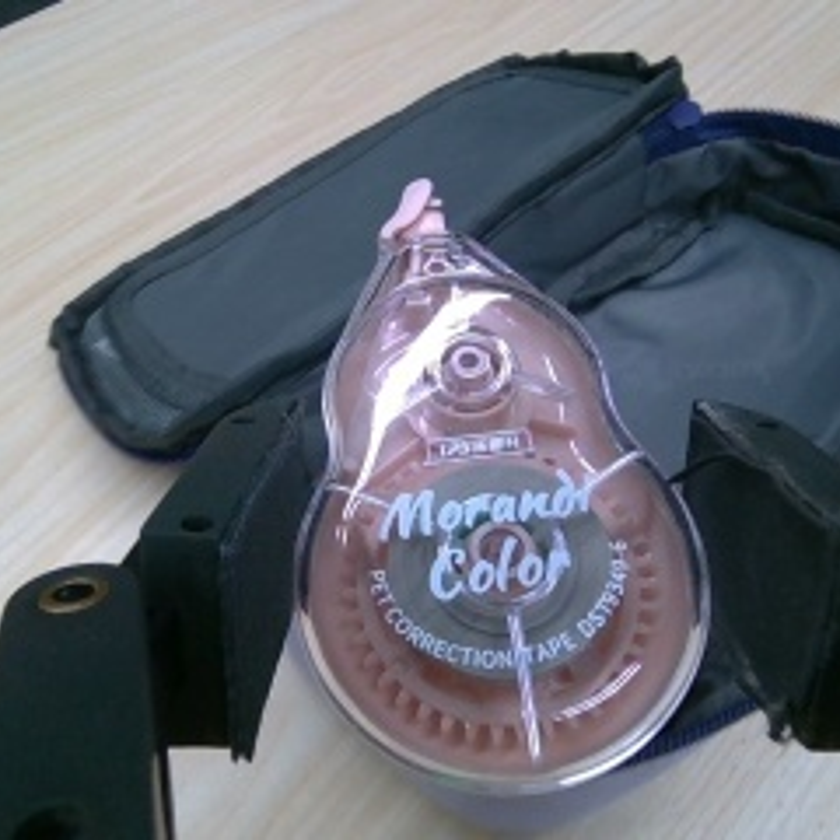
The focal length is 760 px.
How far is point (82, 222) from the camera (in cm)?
29.1
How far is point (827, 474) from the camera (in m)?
0.08
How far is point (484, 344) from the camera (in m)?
0.10
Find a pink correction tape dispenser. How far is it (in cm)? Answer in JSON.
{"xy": [502, 586], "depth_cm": 8.1}
